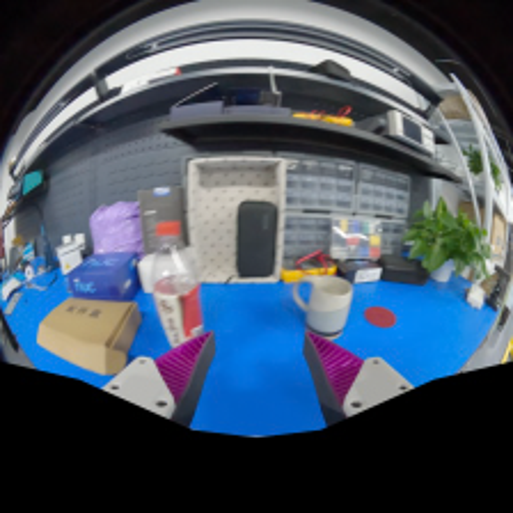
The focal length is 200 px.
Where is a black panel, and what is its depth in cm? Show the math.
Position in the image: (257, 239)
Edge pixels: (256, 202), (256, 275)
Apparent span = 275 - 202 = 73 px
Real span: about 20.6 cm
Distance from the camera = focal length * real span / apparent span = 200 * 20.6 / 73 = 56.4 cm
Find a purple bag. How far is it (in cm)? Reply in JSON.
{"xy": [115, 227], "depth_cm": 50.8}
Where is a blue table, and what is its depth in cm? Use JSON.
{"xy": [257, 356], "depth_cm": 31.4}
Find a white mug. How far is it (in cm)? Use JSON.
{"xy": [326, 305], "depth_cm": 32.5}
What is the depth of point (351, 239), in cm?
59.3
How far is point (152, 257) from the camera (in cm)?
51.5
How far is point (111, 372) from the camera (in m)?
0.201
